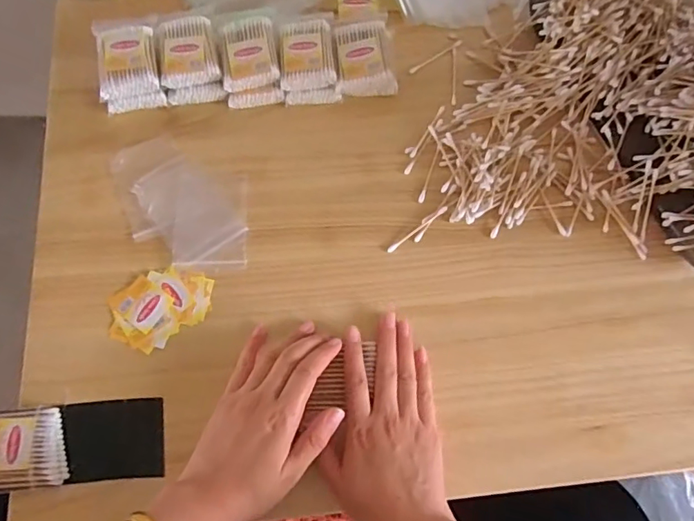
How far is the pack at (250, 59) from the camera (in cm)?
51.0
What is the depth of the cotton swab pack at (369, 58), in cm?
52.3
